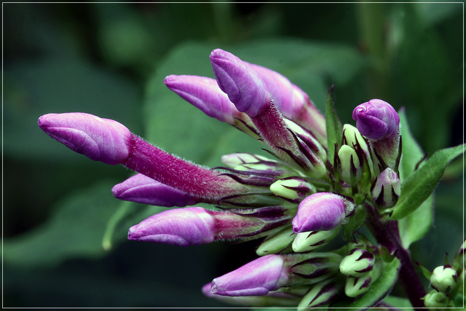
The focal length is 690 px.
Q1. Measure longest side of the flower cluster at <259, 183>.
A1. 2.0 inches

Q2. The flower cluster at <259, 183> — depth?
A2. 3.3 inches

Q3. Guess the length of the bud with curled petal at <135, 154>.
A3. 1.0 inches

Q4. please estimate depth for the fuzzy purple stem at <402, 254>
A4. 3.3 inches

